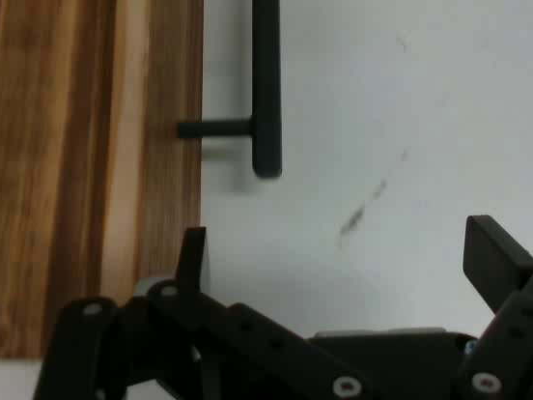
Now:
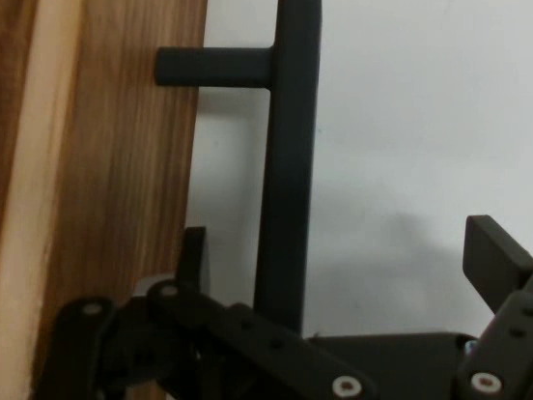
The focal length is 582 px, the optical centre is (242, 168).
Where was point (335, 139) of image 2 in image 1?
out of view
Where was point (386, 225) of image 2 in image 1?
[322, 23]
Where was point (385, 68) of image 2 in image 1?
out of view
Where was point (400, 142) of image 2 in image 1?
out of view
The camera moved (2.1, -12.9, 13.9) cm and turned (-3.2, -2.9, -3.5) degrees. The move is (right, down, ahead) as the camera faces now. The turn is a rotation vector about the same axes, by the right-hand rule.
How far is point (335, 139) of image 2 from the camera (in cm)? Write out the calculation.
Match in image 1: out of view, so can't triangulate
Estimated depth: about 23.3 cm
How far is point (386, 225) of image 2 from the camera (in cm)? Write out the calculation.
Match in image 1: (322, 23)
Lens distortion: small
Corrected for the turn = (322, 23) rotated by (3.2, 2.9, 3.5) degrees = (364, -7)
Disparity in y = -7 - 225 = -232 px
Pixels from centre = -7 - 168 = -175 px
Depth = (focal length * move down - pixels from centre * move ahead) / disparity = (582 * (-12.9) - (-175) * 13.9) / (-232) = (-7507.8 - (-2432.5)) / (-232) = -5075.3 / (-232) = 21.9 cm
